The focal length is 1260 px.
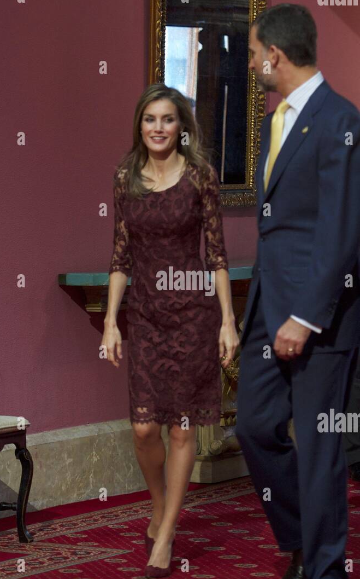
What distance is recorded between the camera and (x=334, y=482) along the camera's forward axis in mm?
3742

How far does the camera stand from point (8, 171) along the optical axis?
18.3 feet

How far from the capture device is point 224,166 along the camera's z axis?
699 cm

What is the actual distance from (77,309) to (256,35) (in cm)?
248

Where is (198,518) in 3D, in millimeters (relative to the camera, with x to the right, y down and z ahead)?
(81, 1001, 5482)

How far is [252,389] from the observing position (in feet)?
12.9

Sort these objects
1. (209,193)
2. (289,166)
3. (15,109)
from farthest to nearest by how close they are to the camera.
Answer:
(15,109) > (209,193) > (289,166)

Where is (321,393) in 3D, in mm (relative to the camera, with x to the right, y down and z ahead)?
(421, 309, 3727)

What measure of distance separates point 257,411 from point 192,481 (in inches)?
99.3

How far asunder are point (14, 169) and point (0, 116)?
247mm

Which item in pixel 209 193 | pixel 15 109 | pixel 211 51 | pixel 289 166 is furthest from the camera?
pixel 211 51

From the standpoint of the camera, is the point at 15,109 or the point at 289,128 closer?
the point at 289,128

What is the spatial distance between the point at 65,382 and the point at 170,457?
1458 mm

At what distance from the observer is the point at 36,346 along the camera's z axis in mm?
5777

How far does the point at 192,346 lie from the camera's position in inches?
179

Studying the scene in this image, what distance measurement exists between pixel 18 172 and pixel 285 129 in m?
2.07

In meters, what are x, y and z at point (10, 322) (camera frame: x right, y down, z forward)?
(-0.76, 0.15, 5.63)

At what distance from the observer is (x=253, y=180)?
282 inches

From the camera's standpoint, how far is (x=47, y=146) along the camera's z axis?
577 centimetres

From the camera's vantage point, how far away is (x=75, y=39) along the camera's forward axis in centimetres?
588

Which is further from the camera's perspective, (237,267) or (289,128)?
(237,267)

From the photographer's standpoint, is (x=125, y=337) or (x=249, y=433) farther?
(x=125, y=337)

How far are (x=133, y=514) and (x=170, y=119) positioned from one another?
1.93 metres
